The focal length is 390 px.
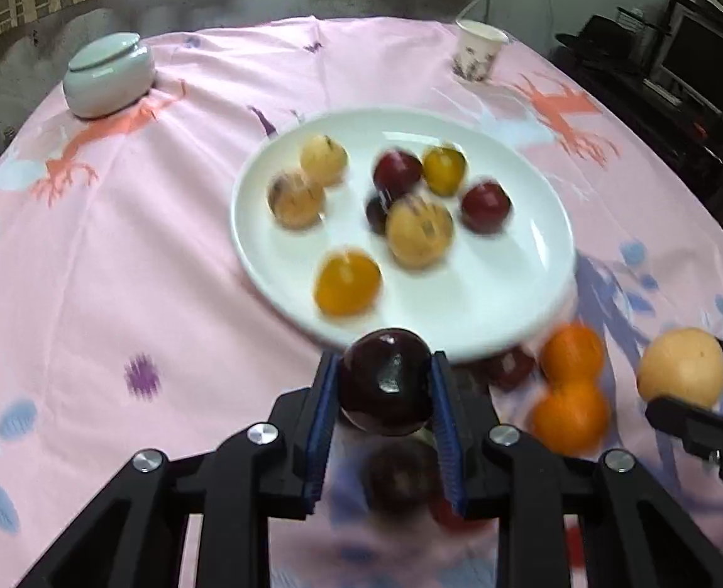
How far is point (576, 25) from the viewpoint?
101.7 cm

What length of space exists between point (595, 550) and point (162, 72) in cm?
62.8

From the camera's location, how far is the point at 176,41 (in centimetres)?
51.4

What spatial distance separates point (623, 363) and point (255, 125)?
1.308 feet

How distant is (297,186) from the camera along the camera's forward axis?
25.7 cm

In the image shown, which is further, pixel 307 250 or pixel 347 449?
pixel 307 250

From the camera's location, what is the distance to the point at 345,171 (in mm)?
318

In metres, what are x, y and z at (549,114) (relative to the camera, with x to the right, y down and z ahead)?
(0.243, -0.229, 0.421)

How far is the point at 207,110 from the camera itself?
383mm

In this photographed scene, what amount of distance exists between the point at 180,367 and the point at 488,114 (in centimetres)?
42.1

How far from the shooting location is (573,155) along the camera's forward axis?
0.373 metres

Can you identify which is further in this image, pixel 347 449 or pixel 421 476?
pixel 347 449

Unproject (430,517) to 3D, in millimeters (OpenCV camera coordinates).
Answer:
(34, 117, 175)

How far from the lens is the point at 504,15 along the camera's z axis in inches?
38.58

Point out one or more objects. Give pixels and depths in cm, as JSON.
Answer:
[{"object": "pink flowered cloth", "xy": [131, 273], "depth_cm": 25.1}, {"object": "dark purple plum", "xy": [388, 390], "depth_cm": 10.4}, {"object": "white plate", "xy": [476, 298], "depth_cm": 25.5}, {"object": "paper cup", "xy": [480, 50], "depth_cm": 41.4}, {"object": "pale lidded jar", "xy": [109, 75], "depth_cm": 34.6}]

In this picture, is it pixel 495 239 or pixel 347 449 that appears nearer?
pixel 347 449

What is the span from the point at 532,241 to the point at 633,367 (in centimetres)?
12.9

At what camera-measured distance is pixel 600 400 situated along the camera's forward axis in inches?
7.03
